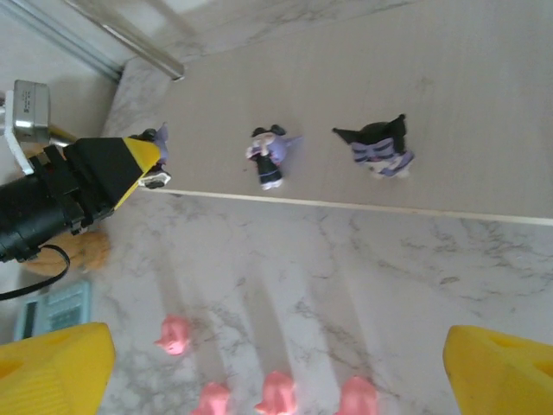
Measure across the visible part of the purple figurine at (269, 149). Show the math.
True span ≈ 5.4 cm
Edges: (258, 178), (280, 126)
Apparent span = √((280 − 258)² + (178 − 126)²) = 56 px
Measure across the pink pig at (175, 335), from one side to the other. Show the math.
True span ≈ 3.4 cm
Edges: (162, 330), (187, 340)
Apparent span = √((187 − 162)² + (340 − 330)²) = 27 px
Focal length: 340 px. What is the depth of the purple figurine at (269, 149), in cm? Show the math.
Depth = focal length × true span ÷ apparent span = 340 × 5.4 ÷ 56 = 32.8 cm
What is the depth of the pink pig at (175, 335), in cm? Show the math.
Depth = focal length × true span ÷ apparent span = 340 × 3.4 ÷ 27 = 42.8 cm
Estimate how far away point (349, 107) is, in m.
0.317
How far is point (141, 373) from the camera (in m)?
0.453
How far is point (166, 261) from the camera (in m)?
0.492
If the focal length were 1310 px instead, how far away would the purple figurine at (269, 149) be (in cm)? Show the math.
Depth = focal length × true span ÷ apparent span = 1310 × 5.4 ÷ 56 = 126.3 cm
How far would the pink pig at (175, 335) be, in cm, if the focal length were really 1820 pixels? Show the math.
Depth = focal length × true span ÷ apparent span = 1820 × 3.4 ÷ 27 = 229.2 cm
